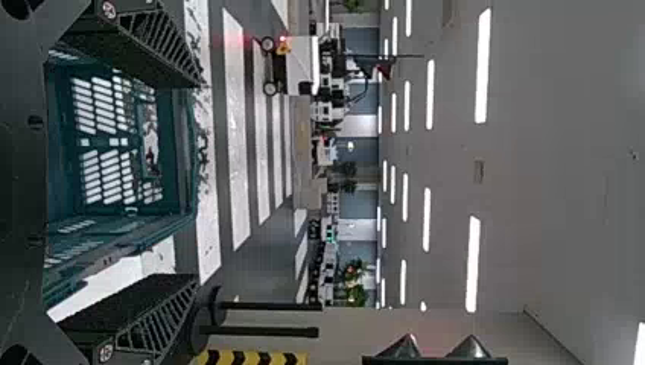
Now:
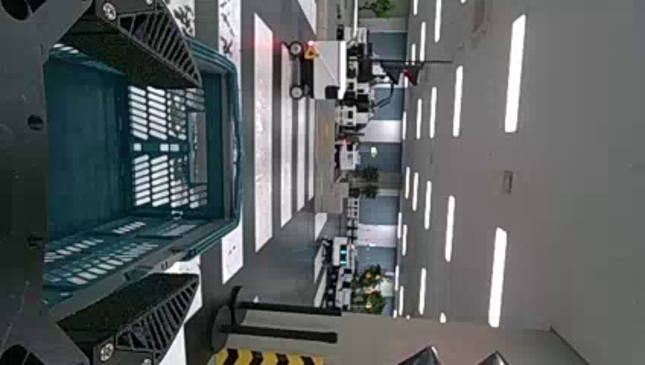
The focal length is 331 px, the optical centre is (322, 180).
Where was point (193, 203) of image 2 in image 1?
[148, 198]
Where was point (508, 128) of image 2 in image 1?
[478, 119]
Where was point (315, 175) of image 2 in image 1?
[293, 172]
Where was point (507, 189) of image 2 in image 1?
[478, 179]
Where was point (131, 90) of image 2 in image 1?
[75, 82]
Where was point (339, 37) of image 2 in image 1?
[312, 32]
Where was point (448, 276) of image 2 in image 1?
[426, 266]
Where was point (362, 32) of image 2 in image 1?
[335, 28]
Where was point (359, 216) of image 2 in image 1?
[339, 211]
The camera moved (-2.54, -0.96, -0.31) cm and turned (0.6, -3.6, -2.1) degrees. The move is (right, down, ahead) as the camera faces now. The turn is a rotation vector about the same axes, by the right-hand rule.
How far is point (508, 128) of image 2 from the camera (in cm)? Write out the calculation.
In image 1: (478, 119)
Lens distortion: small
Corrected for the turn = (478, 119) rotated by (-0.6, 3.6, 2.1) degrees = (506, 127)
Shift in x = 506 - 508 = -2 px, too small to triangulate
Estimated depth ≈ 378.3 cm
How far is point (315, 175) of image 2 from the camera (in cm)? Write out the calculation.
In image 1: (293, 172)
Lens distortion: small
Corrected for the turn = (293, 172) rotated by (-0.6, 3.6, 2.1) degrees = (314, 175)
Shift in x = 314 - 315 = -1 px, too small to triangulate
Estimated depth ≈ 661.6 cm
